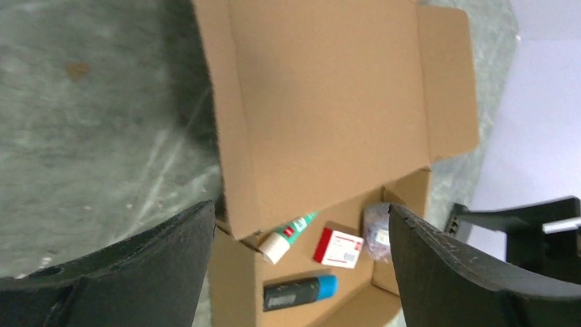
the glue stick near column 274, row 247 separation from fingertips - 0.16 meters
distance camera to the box near column 340, row 64 - 0.28 meters
the box near column 340, row 64 left or right of hand - right
